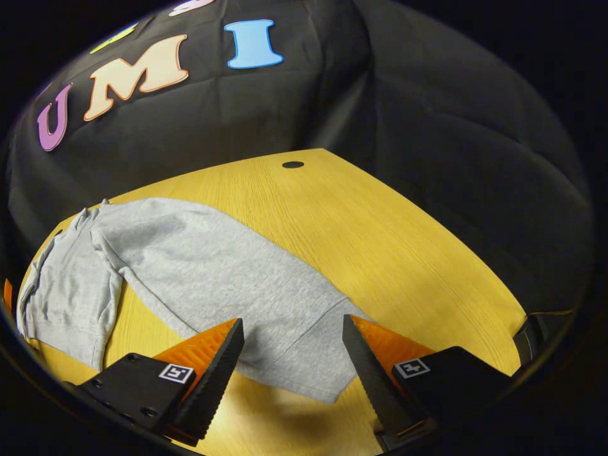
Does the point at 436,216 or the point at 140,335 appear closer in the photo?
the point at 140,335

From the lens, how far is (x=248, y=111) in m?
0.520

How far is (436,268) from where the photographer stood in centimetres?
20.9

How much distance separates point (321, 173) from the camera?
46.0 cm

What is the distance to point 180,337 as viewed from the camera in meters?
0.143

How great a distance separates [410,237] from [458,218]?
1.444 feet

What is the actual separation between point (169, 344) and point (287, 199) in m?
0.302

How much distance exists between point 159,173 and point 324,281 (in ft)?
2.157

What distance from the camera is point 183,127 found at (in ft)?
1.557

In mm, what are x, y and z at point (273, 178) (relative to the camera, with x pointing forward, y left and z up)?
(440, 66, 126)

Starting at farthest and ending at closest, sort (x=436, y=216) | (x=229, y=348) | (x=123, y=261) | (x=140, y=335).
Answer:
(x=436, y=216) > (x=123, y=261) > (x=140, y=335) > (x=229, y=348)

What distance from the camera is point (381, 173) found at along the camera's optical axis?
2.434ft

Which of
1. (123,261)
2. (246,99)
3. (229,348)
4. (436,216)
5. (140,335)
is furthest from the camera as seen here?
(436,216)

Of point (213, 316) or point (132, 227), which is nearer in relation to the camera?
point (213, 316)

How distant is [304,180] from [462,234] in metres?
0.544

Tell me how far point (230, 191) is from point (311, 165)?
0.750 ft

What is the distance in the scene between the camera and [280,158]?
0.585 m

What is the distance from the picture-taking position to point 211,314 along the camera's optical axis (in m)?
0.166

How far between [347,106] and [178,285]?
775 mm

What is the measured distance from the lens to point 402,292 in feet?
0.608

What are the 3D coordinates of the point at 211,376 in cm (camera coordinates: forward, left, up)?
(6.3, 4.2, -7.9)

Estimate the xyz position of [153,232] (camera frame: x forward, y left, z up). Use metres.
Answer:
(0.256, 0.234, -0.007)

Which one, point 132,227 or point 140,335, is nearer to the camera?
point 140,335
